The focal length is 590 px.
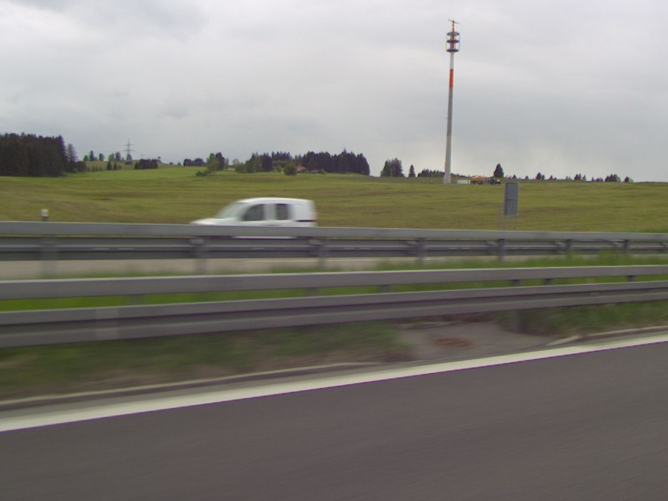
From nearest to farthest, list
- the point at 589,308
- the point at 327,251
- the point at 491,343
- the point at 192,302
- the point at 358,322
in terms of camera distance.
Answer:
the point at 192,302 → the point at 358,322 → the point at 491,343 → the point at 589,308 → the point at 327,251

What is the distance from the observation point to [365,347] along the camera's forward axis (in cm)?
683

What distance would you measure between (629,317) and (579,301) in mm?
1045

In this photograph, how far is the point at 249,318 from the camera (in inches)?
248

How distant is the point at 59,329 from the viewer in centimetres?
548

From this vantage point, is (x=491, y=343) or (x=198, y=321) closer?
(x=198, y=321)

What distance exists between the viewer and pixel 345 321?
22.7 feet

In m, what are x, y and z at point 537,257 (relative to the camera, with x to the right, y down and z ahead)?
(4.43, 0.15, 12.77)

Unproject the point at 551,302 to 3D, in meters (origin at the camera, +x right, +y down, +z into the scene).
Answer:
(3.14, 0.73, 8.50)

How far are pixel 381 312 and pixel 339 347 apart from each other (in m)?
0.76

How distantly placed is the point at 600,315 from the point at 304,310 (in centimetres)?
481

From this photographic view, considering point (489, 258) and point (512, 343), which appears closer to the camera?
point (512, 343)

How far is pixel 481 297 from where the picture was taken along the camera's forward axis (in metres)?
7.92

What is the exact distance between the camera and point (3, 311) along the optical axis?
6.13 meters

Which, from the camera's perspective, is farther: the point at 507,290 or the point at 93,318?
the point at 507,290

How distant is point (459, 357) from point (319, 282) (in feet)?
6.07

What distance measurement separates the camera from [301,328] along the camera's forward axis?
6.79 m

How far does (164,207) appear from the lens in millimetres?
60388

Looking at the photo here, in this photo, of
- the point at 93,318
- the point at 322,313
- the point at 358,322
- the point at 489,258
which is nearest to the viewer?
the point at 93,318

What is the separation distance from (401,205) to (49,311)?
2872 inches

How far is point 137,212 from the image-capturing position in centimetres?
5385

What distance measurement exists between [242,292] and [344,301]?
3.96 ft

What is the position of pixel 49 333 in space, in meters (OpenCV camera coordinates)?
(-2.52, 0.71, 5.39)
